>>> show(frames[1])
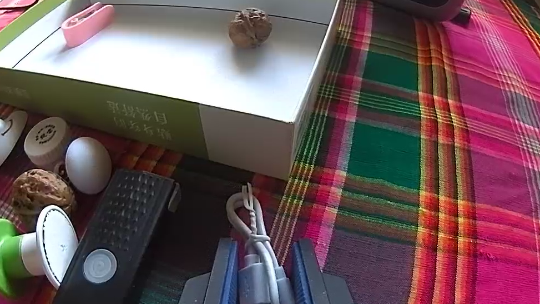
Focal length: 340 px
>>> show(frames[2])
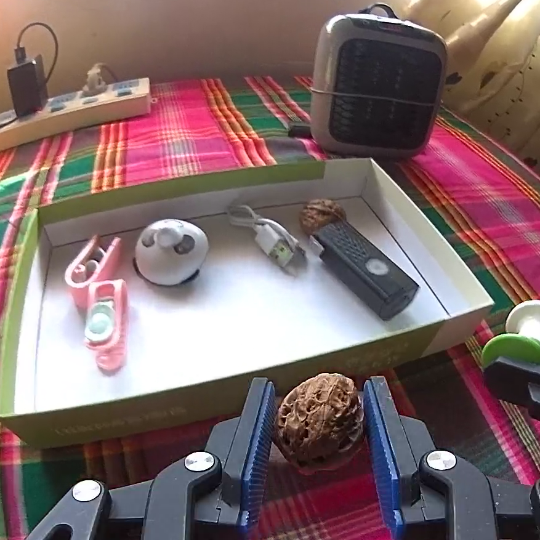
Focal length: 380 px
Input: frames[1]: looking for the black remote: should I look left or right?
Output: left
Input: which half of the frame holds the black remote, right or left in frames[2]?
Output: right
